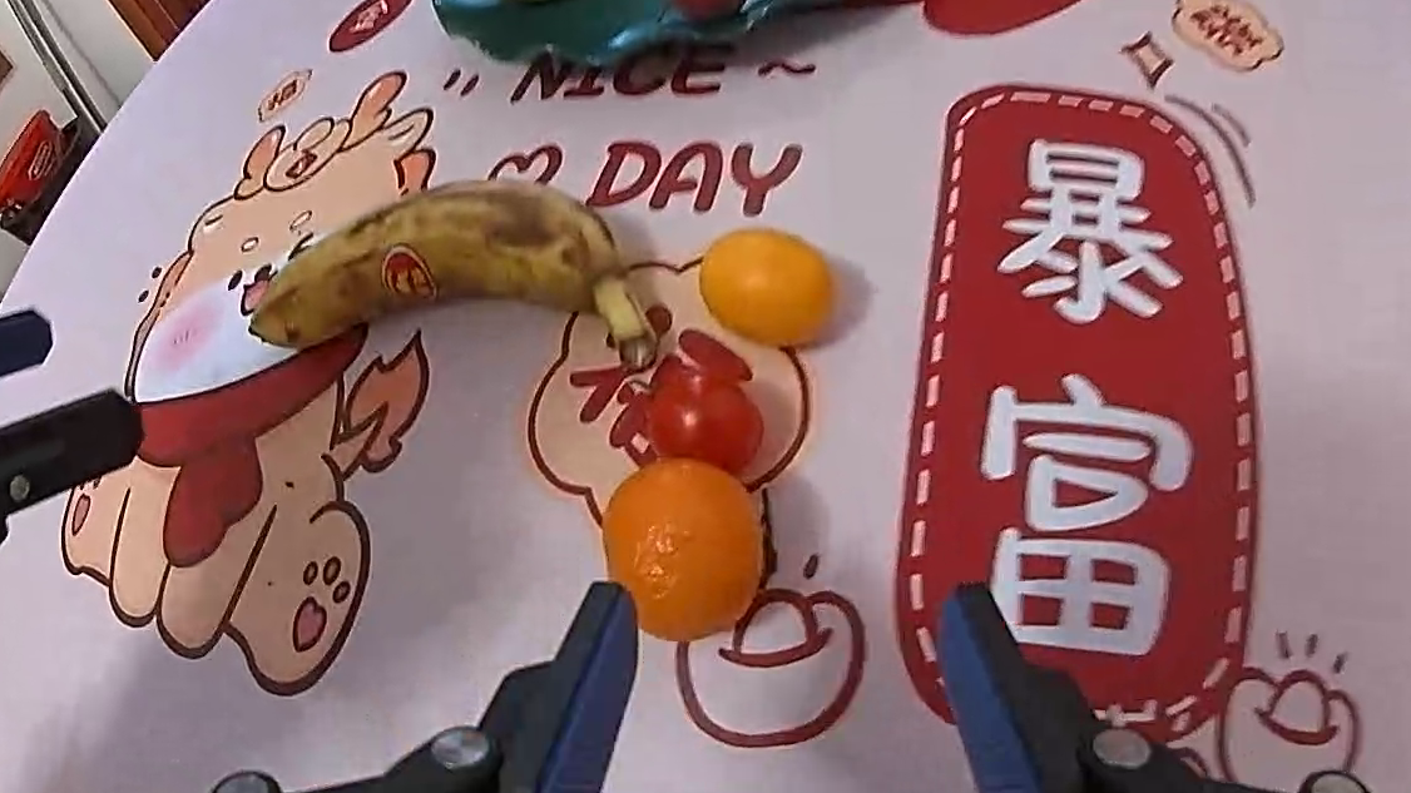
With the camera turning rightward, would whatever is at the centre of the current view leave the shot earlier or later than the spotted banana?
later

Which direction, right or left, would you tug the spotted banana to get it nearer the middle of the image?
right

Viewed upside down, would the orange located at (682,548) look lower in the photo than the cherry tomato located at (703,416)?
no

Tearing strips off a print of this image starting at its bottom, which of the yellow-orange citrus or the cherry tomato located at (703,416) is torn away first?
the cherry tomato

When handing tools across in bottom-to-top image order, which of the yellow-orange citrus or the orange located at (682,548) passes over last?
the yellow-orange citrus

